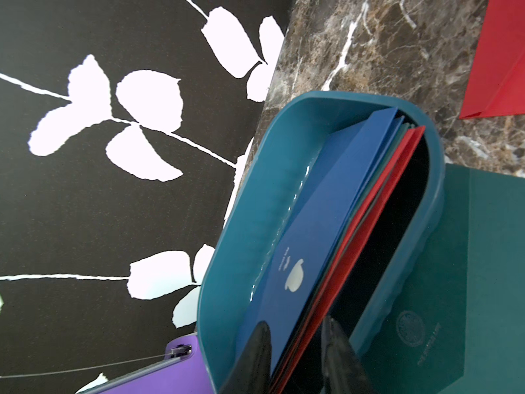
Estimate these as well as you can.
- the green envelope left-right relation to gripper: right
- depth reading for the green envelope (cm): 12.7
